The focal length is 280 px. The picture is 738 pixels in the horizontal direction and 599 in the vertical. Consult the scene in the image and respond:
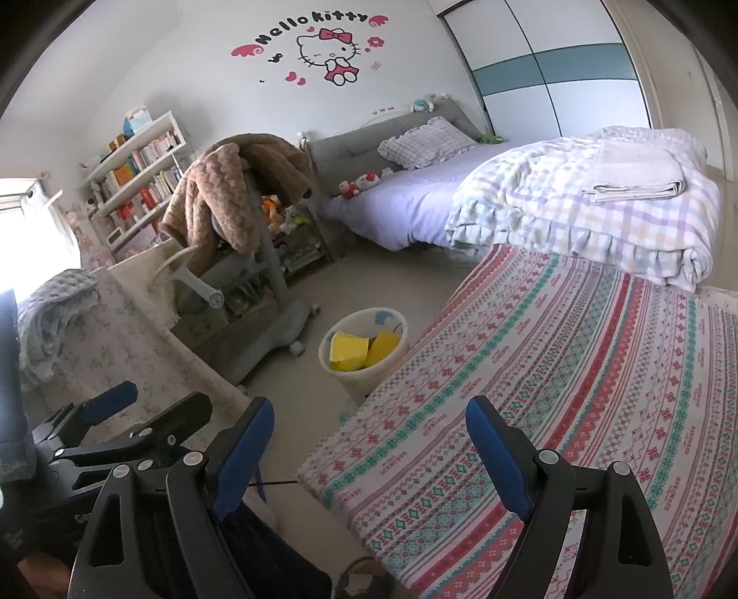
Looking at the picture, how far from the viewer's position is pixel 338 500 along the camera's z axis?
27.3cm

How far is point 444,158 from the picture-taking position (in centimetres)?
152.4

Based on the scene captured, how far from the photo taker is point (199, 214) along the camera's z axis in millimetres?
796

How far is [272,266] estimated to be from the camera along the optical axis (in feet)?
3.80

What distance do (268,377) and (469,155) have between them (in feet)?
5.29

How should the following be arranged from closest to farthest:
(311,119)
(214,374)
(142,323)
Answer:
(142,323) < (214,374) < (311,119)

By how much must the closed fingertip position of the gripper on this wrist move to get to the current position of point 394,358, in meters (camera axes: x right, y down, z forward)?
(0.036, 0.018, 0.328)

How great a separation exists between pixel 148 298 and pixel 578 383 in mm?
1041

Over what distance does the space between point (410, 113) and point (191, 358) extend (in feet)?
7.47

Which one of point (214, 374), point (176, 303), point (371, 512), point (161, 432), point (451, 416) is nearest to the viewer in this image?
point (161, 432)

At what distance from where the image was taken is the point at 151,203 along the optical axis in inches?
48.37

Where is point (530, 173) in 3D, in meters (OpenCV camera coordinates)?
(0.369, -0.353, 0.514)

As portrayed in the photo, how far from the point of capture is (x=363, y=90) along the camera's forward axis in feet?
5.33

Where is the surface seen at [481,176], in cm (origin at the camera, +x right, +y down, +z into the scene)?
(26.7, -36.1, 58.4)

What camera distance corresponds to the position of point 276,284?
119.2cm

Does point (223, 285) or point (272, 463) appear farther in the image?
point (223, 285)

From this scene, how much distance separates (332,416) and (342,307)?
61.2cm

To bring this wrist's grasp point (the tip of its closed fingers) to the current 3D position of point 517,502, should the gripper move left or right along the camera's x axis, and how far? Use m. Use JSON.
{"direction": "right", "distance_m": 0.040}

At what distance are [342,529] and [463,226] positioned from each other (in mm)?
769

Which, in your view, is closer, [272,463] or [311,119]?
[272,463]

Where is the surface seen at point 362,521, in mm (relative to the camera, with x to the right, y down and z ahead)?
(-9, 205, 245)

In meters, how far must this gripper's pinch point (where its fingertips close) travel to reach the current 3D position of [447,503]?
0.19

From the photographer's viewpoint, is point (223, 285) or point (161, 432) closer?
point (161, 432)

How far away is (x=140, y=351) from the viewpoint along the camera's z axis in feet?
1.55

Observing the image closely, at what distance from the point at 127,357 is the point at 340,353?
446 mm

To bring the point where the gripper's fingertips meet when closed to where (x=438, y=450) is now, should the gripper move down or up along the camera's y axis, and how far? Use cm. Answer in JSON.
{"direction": "down", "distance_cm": 10.2}

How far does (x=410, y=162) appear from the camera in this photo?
1.55m
